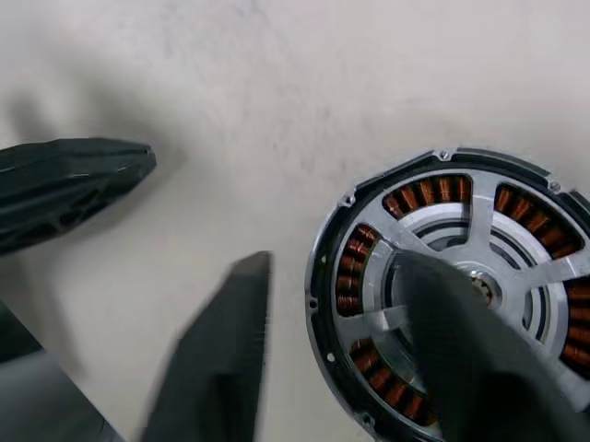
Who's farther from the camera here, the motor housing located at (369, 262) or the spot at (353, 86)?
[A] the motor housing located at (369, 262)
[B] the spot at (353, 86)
B
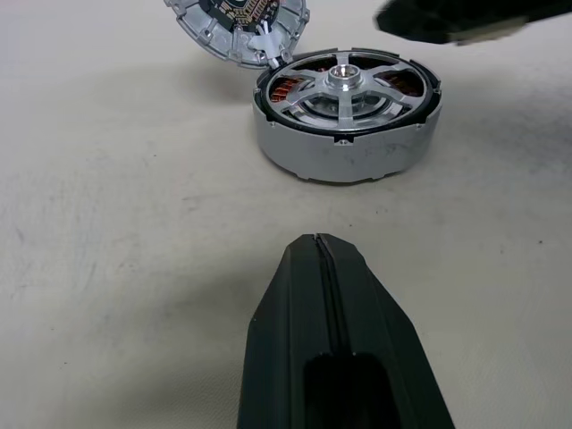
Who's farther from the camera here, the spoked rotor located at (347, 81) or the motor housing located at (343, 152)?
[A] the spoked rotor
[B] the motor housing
A
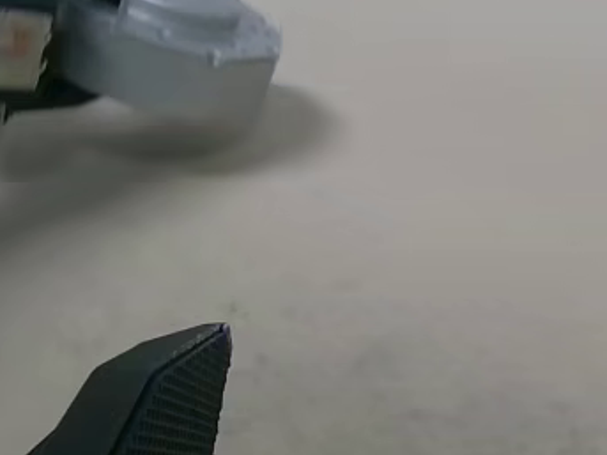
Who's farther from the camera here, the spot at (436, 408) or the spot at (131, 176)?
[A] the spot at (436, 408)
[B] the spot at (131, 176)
B
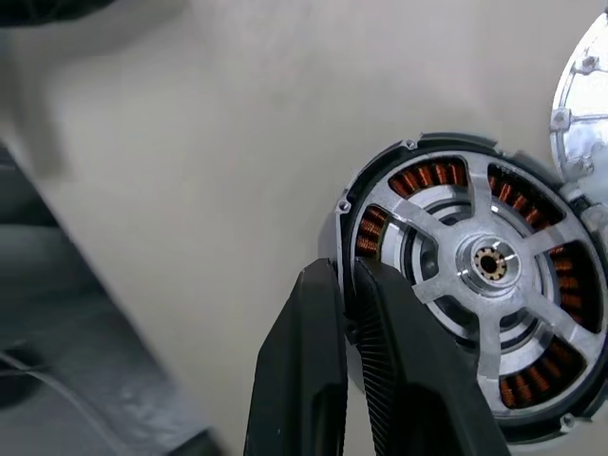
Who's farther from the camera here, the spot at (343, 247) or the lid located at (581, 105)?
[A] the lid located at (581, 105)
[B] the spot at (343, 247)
A
